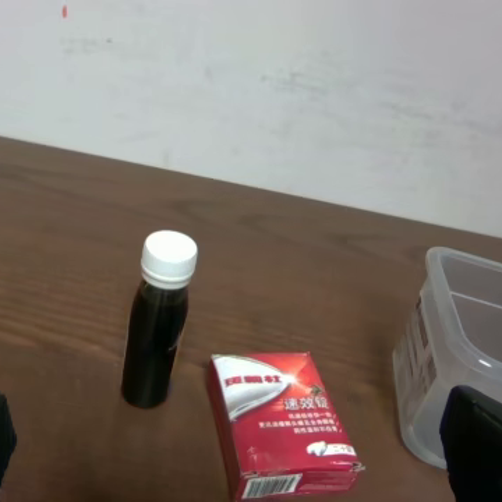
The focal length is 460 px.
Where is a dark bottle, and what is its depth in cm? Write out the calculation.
Pixel: (159, 313)
Edges: (132, 314), (182, 324)
Size in pixels = sqrt((182 - 132)^2 + (324 - 314)^2) = 51 px
Real size: about 2.9 cm
Distance from the camera = focal length * real size / size in pixels = 460 * 2.9 / 51 = 26.2 cm
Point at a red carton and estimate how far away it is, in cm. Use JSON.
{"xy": [289, 453], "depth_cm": 24.0}
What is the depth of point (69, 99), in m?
0.566
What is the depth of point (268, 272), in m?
0.450
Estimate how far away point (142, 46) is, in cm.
52.6
